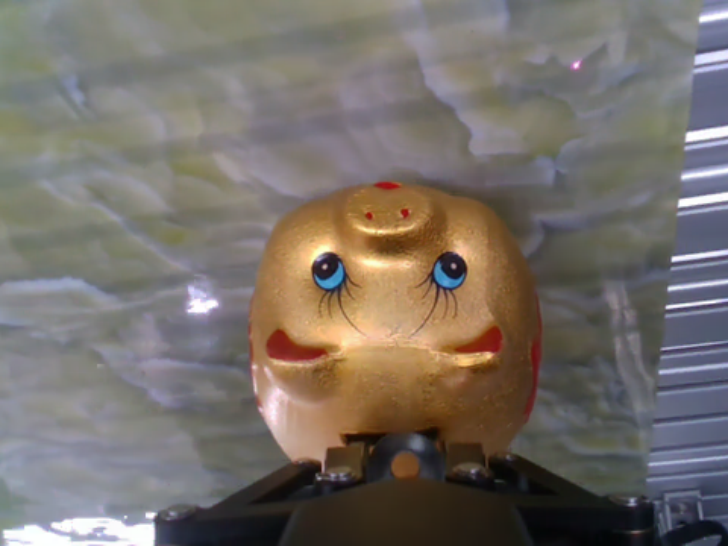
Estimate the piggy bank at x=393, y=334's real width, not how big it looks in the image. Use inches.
Just about 4.6 inches.

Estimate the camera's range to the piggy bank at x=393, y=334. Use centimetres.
Looks like 24.5 centimetres.

